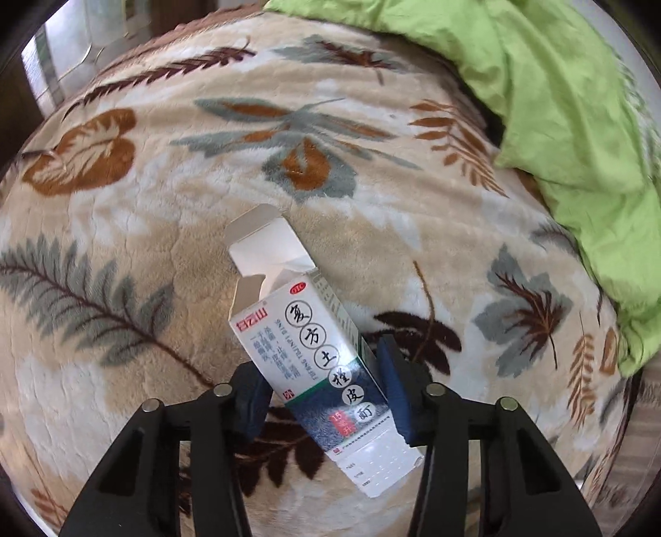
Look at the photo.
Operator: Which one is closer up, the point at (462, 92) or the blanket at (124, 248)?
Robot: The closer one is the blanket at (124, 248).
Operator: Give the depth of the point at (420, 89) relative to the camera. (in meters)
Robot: Depth: 0.226 meters.
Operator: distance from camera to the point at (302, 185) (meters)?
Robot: Approximately 0.149 meters.
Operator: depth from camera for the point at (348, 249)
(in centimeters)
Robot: It's 14.2 centimeters away.
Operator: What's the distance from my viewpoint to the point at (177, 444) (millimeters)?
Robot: About 61 millimeters from the camera.
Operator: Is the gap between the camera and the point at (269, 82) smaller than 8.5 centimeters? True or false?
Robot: false
